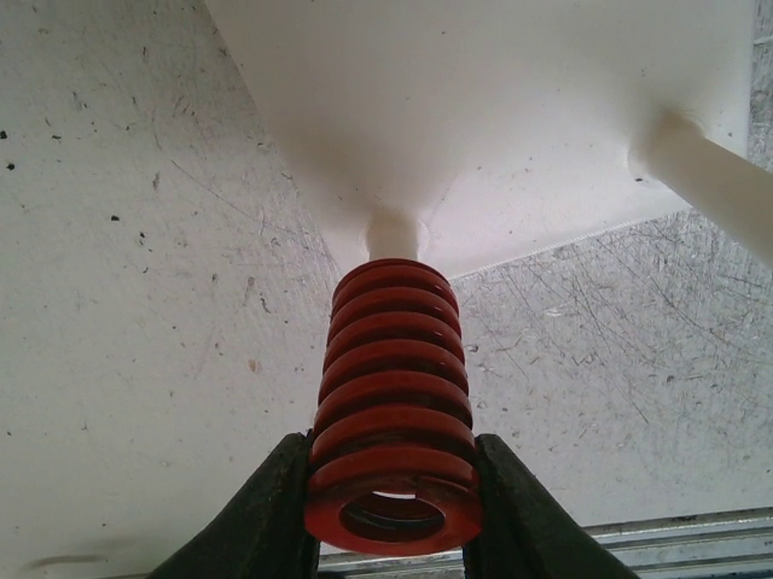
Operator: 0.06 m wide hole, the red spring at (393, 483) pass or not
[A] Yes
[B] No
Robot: A
